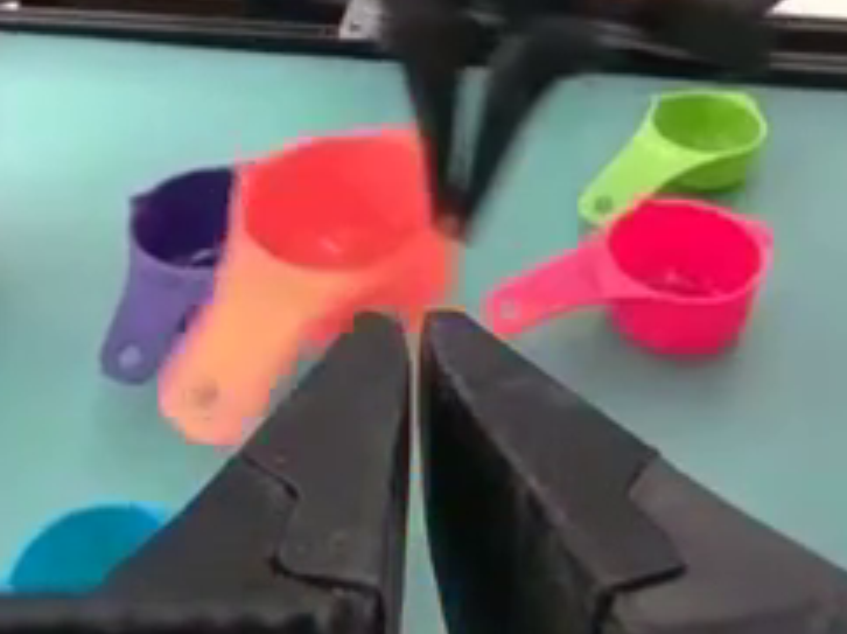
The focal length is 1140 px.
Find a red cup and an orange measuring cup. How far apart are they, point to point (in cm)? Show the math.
Red cup: at (673, 260), depth ≈ 57.9 cm
Orange measuring cup: at (341, 253), depth ≈ 41.2 cm
Offset across the image ≈ 17.6 cm
Depth offset = 57.9 - 41.2 = 16.7 cm
Distance = √(offset across the image² + depth offset²) = √(17.6² + 16.7²) = 24.3 cm
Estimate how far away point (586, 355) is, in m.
0.561
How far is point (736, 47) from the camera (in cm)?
37.9
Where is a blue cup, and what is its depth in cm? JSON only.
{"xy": [75, 551], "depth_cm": 44.9}
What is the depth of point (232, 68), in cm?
79.3
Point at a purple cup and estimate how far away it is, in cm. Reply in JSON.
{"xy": [176, 218], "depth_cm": 60.0}
